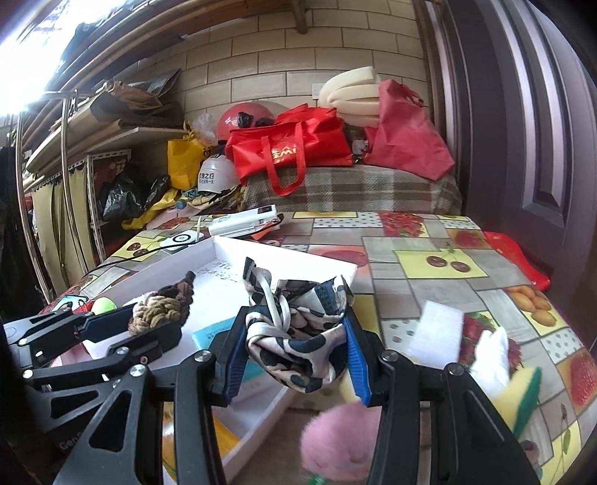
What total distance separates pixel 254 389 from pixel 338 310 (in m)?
0.096

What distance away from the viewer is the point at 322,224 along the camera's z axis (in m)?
0.516

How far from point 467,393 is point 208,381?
8.9 cm

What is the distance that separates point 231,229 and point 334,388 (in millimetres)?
363

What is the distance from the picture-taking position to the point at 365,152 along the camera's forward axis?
0.758 meters

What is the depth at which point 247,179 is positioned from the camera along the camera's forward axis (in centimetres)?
72.7

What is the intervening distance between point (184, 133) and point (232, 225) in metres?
0.760

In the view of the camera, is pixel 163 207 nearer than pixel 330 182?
No

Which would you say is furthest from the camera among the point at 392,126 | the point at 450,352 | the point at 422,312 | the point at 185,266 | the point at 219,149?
the point at 219,149

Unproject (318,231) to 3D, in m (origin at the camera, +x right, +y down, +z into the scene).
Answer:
(0.049, -0.047, 0.495)

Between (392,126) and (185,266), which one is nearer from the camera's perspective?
(185,266)

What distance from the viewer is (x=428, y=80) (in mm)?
686

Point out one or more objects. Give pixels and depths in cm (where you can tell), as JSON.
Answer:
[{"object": "navy-and-white patterned cloth", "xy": [294, 335], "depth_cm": 10.3}, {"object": "yellow-green sponge", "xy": [522, 395]}, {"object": "hair ties", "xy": [161, 307]}]

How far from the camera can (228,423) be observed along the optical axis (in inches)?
5.06

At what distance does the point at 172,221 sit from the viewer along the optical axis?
0.620m

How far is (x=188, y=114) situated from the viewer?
93.6cm

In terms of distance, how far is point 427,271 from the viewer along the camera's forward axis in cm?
31.9

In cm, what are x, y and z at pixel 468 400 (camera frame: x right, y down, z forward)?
(5.6, 4.8, 4.7)
